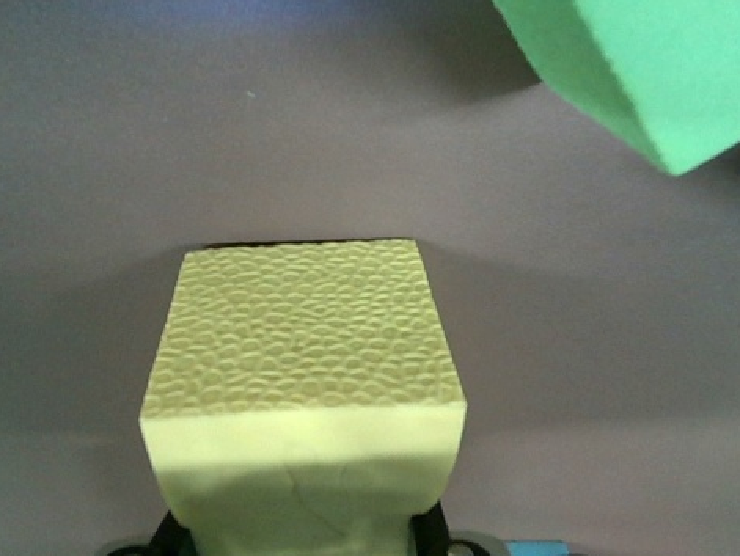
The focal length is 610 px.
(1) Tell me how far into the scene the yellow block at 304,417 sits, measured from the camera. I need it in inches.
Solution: About 4.2 in
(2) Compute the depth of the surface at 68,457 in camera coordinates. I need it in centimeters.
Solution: About 20.8 cm
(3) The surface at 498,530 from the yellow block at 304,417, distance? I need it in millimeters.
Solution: About 162 mm
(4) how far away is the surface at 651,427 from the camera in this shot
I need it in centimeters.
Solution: About 20.7 cm
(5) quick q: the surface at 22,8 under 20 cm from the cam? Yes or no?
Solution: Yes
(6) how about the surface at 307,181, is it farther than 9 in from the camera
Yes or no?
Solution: No
